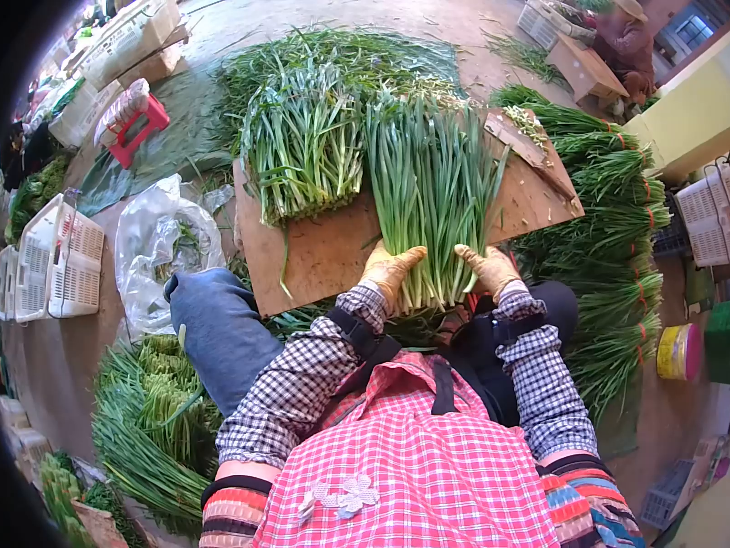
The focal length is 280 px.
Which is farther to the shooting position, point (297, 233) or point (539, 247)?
point (539, 247)

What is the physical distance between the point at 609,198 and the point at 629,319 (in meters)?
0.444

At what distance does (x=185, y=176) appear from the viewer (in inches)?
36.60

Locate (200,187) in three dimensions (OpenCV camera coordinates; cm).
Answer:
(-66.3, -34.2, 93.5)

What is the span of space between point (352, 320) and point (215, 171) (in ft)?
3.032

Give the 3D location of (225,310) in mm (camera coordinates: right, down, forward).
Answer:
(-213, 52, 386)

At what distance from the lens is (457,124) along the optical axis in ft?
1.776

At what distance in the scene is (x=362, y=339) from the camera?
358 millimetres

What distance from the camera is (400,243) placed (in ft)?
1.426

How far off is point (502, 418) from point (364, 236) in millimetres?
392

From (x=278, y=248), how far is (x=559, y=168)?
69.1 centimetres

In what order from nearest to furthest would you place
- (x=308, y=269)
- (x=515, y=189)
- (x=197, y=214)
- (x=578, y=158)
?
1. (x=308, y=269)
2. (x=515, y=189)
3. (x=578, y=158)
4. (x=197, y=214)

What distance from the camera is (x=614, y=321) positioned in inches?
25.97

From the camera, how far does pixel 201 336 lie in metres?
0.350

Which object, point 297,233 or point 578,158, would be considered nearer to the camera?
point 297,233

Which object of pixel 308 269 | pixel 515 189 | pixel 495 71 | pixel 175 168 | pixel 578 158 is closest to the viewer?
pixel 308 269

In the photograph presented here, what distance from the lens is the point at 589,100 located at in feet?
3.766

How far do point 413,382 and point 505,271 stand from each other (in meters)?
0.215

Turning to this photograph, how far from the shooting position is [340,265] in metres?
0.481

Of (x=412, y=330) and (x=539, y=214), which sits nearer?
(x=539, y=214)

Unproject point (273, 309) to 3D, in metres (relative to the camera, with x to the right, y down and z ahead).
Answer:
(-0.160, 0.059, 0.470)

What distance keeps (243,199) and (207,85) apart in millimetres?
1217

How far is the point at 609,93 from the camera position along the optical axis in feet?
3.469
